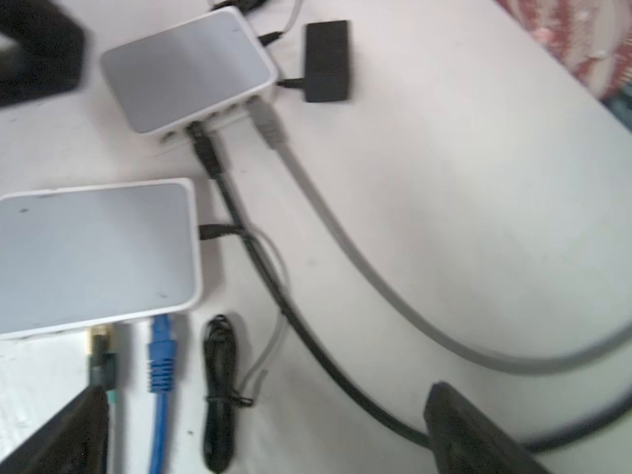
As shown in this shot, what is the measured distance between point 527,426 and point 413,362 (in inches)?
2.90

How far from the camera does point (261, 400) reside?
0.583 ft

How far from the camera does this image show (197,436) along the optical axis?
0.16m

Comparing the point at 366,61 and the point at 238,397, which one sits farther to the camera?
the point at 366,61

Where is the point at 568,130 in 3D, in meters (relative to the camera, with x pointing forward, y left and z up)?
(0.310, -0.214, 0.088)

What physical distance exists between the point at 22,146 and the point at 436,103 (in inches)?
11.98

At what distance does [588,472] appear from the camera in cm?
22.0

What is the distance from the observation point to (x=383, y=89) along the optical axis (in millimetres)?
270

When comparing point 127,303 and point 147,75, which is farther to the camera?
point 147,75

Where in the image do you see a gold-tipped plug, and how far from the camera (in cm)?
(101, 355), 14.7 cm

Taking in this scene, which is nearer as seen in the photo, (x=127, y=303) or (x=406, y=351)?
(x=127, y=303)

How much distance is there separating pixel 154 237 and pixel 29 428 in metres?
0.10

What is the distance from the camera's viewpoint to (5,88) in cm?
6.0

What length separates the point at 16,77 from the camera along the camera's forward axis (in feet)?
0.20

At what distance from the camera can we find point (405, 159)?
0.25m

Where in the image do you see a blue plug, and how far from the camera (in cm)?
[163,350], 15.7 cm

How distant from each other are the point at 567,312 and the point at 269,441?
214 millimetres

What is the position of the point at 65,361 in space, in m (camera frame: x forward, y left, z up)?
(0.154, 0.129, -0.060)

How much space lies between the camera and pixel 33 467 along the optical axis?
61 millimetres
